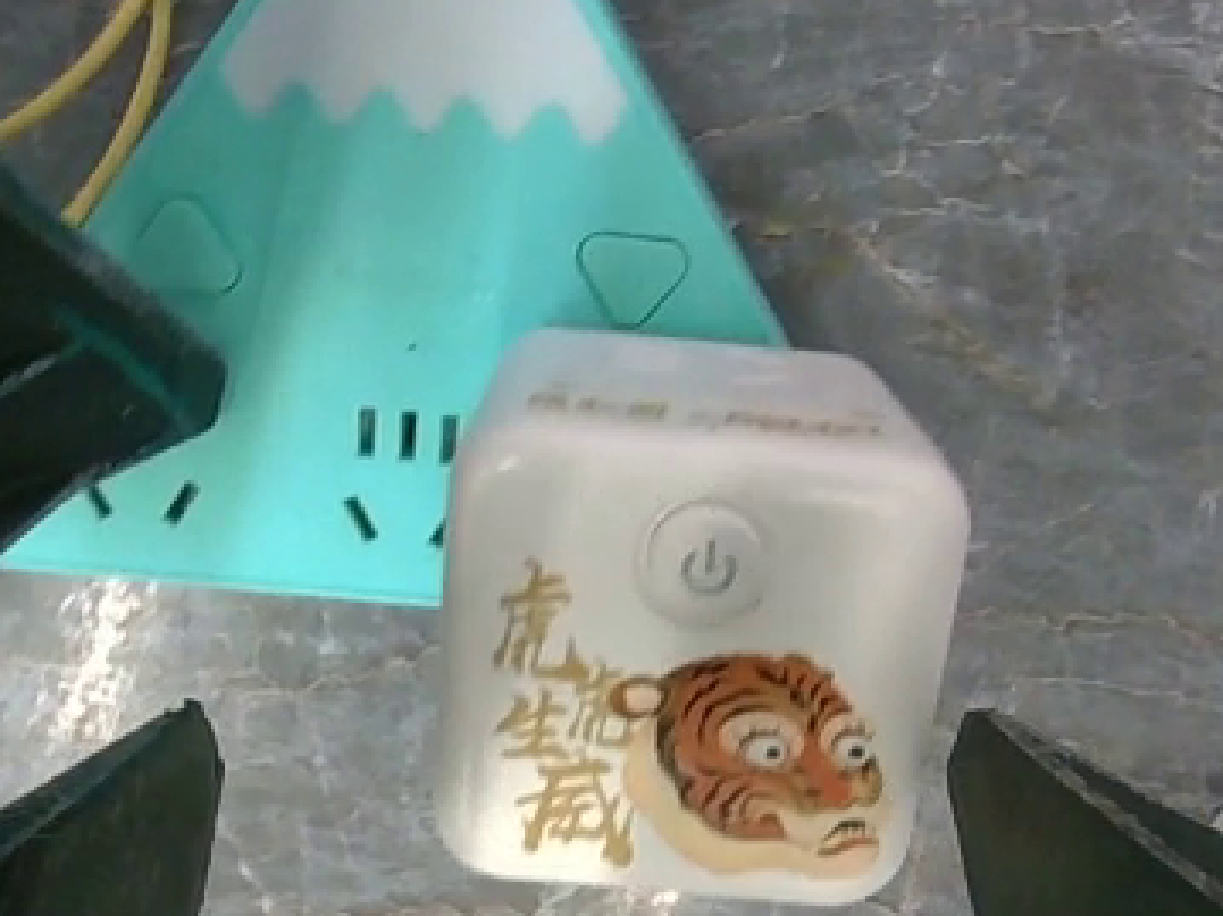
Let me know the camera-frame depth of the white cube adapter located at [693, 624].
~15.0 cm
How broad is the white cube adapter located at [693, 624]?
~5.7 cm
